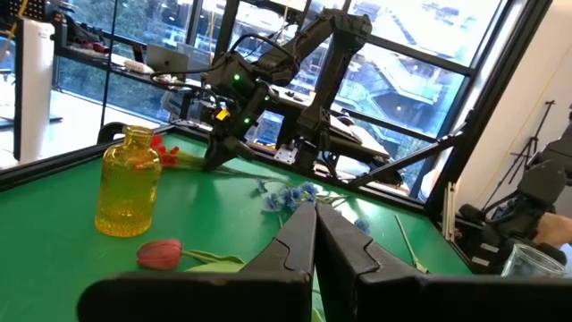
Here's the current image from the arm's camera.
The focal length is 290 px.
To move the yellow vase toward the middle of the image, do I slide it right or left? right
In pixel coordinates with the origin at the top-left and y increasing downward, which has the smaller y value: the red bloom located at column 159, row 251 or the yellow vase? the yellow vase
In a per-half count of items, which half's total, left or right, does the yellow vase add to? left
